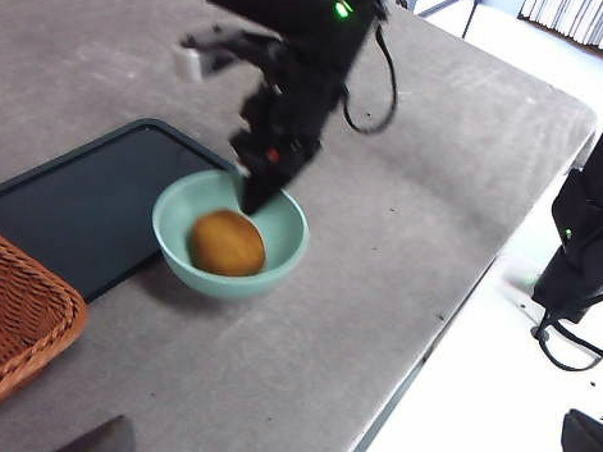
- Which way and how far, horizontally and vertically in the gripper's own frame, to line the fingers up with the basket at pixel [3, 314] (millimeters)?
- 266 mm to the left; 104 mm down
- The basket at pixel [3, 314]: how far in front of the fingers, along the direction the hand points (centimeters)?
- 30.6 cm
